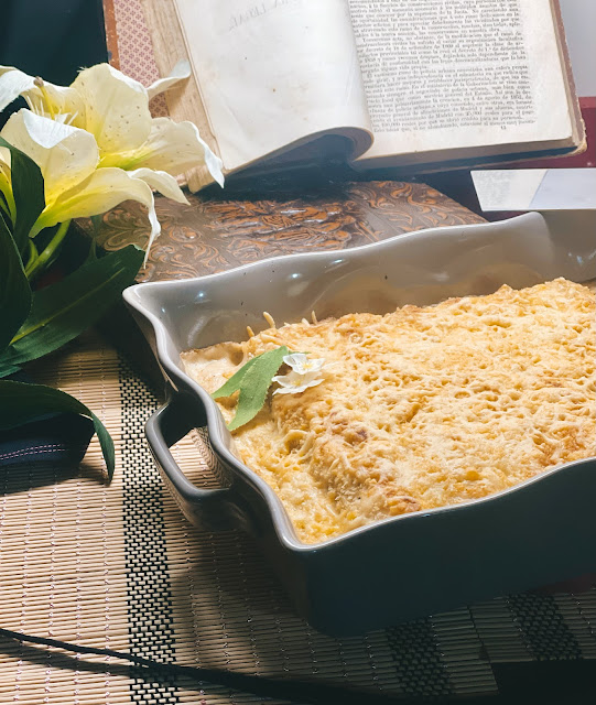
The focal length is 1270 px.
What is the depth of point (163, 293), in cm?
74.2
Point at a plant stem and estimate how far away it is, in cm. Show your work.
Location: (46, 251)
Opposite edges: (28, 278), (69, 220)
Span in the image = √((69 − 28)² + (278 − 220)²) = 71 px
True span ≈ 4.6 cm
Distance = focal length × true span ÷ span in the image = 1270 × 4.6 ÷ 71 = 82.3 cm
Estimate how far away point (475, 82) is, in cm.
105.0
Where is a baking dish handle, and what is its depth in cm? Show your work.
Location: (175, 479)
Opposite edges: (163, 405), (214, 530)
Span in the image = √((214 − 163)² + (530 − 405)²) = 135 px
True span ≈ 6.8 cm
Distance = focal length × true span ÷ span in the image = 1270 × 6.8 ÷ 135 = 64.0 cm
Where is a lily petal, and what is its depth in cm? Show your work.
Location: (99, 199)
Opposite edges: (43, 209), (152, 192)
Span in the image = √((152 − 43)² + (209 − 192)²) = 110 px
True span ≈ 7.0 cm
Distance = focal length × true span ÷ span in the image = 1270 × 7.0 ÷ 110 = 80.8 cm
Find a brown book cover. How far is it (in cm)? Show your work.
Location: (262, 231)
Opposite edges: (84, 241), (477, 215)
Span in the image = √((477 − 84)² + (241 − 215)²) = 394 px
True span ≈ 29.1 cm
Distance = focal length × true span ÷ span in the image = 1270 × 29.1 ÷ 394 = 93.8 cm
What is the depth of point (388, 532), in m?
0.585
